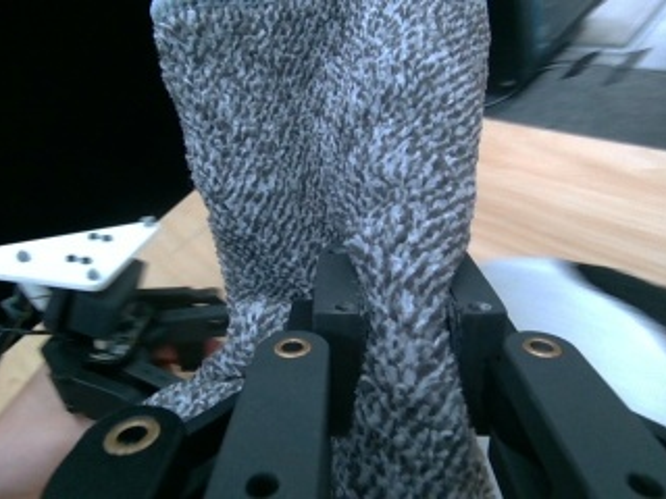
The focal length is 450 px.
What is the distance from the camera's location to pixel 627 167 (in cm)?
33.8

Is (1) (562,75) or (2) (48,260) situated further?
(1) (562,75)

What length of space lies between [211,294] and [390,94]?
24.4cm

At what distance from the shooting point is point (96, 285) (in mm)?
210

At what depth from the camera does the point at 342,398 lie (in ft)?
0.259

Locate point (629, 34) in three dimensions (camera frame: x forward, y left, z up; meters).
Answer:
(1.482, -1.010, 0.734)

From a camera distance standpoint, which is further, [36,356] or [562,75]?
[562,75]

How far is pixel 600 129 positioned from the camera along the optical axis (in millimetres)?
1238

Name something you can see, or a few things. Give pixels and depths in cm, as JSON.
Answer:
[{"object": "panda", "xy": [629, 321], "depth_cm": 26.1}]

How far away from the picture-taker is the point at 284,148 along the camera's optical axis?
0.324 ft

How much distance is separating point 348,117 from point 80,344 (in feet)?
0.710

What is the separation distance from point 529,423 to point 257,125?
75 millimetres

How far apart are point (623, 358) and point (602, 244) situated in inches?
3.46

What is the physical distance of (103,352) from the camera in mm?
238

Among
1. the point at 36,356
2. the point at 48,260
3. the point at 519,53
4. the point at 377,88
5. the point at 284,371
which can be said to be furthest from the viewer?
the point at 519,53

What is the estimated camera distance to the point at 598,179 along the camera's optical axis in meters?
0.341

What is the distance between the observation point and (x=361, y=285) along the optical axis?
0.278 ft

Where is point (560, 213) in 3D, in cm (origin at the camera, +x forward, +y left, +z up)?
(33.3, -17.3, 2.8)
